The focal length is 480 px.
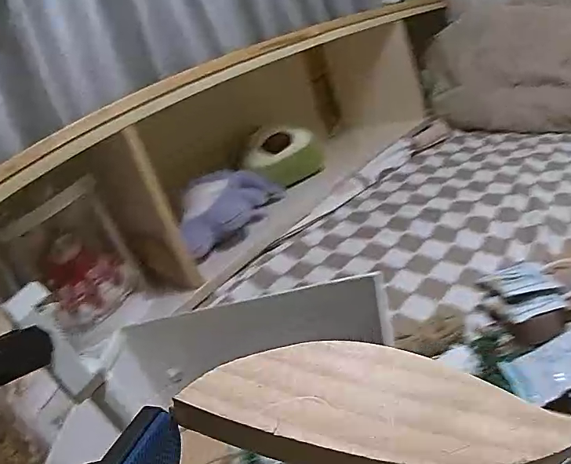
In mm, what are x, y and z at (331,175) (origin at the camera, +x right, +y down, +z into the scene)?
(87, -108, 927)

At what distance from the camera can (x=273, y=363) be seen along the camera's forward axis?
0.369 ft

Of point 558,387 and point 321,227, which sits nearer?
point 558,387

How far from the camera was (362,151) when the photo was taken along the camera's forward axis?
39.98 inches

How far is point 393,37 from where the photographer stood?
1035 mm

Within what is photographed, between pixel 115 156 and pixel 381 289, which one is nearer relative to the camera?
pixel 381 289

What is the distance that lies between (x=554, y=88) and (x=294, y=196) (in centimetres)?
56.4

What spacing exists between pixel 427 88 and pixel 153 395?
2.997 feet

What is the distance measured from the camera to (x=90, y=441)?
35.9 cm

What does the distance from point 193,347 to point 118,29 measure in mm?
736

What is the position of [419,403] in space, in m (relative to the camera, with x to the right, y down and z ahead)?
(0.029, 0.039, 0.102)

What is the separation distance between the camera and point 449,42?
1.02m

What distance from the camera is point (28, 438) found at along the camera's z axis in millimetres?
383

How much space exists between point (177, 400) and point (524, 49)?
1.02m

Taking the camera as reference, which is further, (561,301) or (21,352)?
(561,301)

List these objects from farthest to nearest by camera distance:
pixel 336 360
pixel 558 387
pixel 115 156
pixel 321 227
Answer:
pixel 321 227 > pixel 115 156 > pixel 558 387 > pixel 336 360

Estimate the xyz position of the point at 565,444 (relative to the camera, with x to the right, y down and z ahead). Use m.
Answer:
(0.062, 0.049, 0.089)

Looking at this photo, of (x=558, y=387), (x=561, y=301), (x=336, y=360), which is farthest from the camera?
(x=561, y=301)

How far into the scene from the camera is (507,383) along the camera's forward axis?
374mm

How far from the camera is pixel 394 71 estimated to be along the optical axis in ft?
3.54

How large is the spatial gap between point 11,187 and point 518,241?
632 millimetres

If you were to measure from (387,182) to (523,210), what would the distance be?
28.2 cm

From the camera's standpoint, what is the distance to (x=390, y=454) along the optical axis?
3.63 inches
